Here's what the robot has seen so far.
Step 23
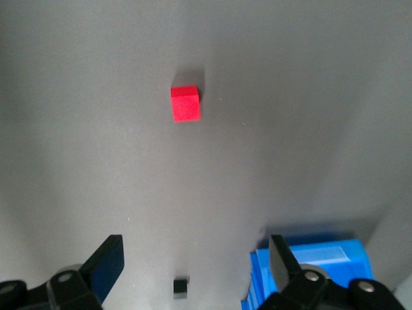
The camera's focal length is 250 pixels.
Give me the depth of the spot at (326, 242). Close to 24.9 inches.
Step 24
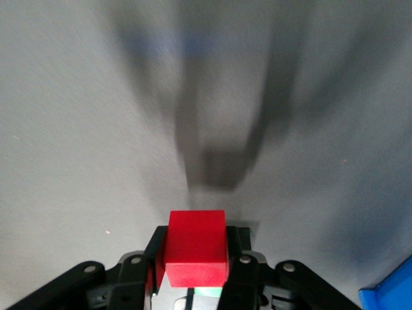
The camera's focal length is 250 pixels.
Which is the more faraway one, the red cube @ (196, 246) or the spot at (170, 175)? The more distant is the spot at (170, 175).
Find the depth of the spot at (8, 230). Estimated at 9.3 inches.
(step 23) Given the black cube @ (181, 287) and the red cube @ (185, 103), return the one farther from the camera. The black cube is further away.
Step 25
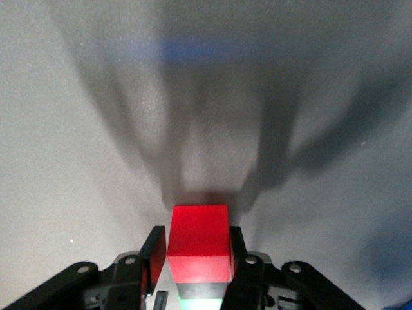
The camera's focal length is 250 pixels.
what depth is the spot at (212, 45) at The spot at (212, 45) sits about 3.8 inches away.
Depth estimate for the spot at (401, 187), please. Somewhere near 5.8 inches.
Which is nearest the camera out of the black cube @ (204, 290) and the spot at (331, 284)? The spot at (331, 284) is nearer.
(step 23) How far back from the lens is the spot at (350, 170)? Approximately 19.3 inches.
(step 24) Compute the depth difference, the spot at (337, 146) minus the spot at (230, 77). Just about 1.3 inches.
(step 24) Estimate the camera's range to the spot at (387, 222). Roughly 9.0 inches from the viewpoint.
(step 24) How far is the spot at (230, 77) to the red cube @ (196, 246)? 3.7 inches
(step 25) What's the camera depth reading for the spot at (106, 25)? Somewhere near 3.6 inches.
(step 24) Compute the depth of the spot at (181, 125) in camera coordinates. Maybe 6.0 inches.
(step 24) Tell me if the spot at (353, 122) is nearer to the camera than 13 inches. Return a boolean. true
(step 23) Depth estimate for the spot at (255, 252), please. About 24.4 inches from the camera.
